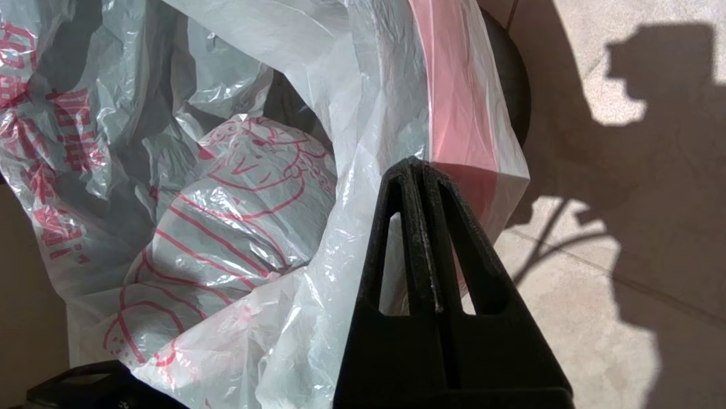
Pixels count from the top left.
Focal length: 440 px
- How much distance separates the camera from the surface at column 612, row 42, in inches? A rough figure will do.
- 12 inches
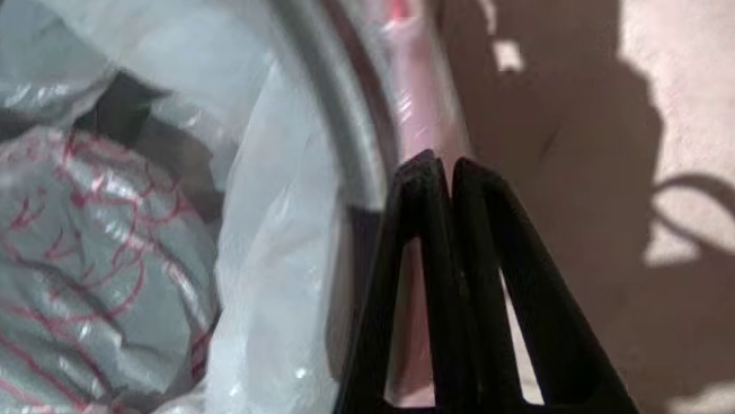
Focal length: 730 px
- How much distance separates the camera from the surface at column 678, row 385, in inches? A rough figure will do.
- 16 inches
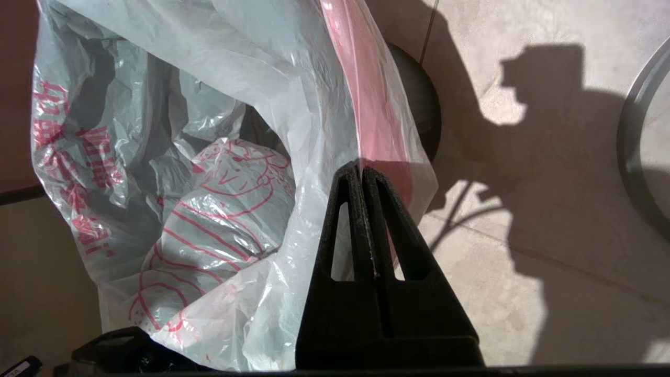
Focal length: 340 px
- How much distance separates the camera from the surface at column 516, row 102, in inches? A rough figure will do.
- 13 inches
